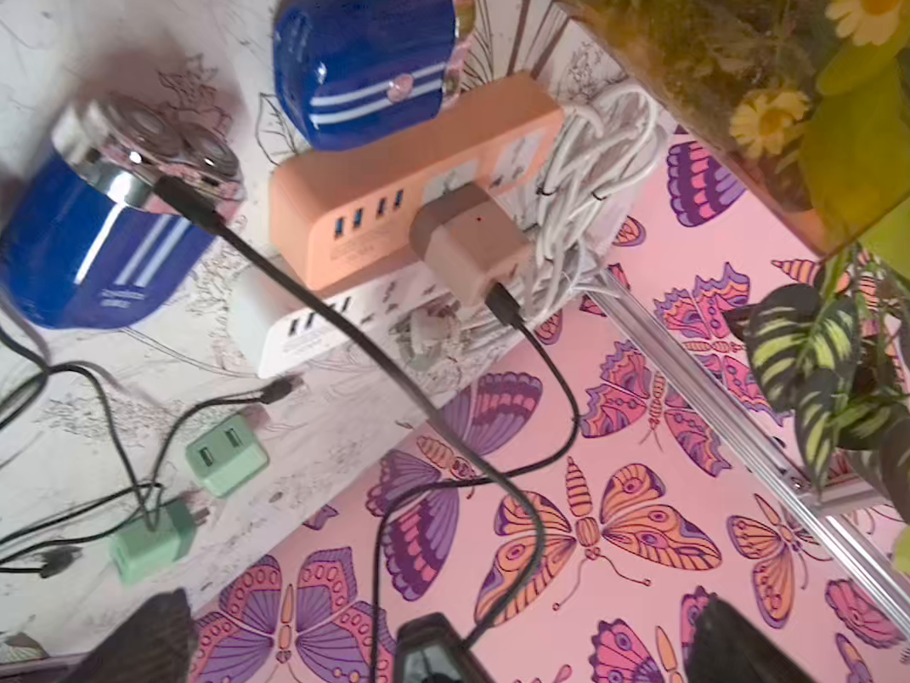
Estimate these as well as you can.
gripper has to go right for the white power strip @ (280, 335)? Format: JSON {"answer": false}
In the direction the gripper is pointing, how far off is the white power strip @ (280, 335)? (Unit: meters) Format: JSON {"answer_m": 0.172}
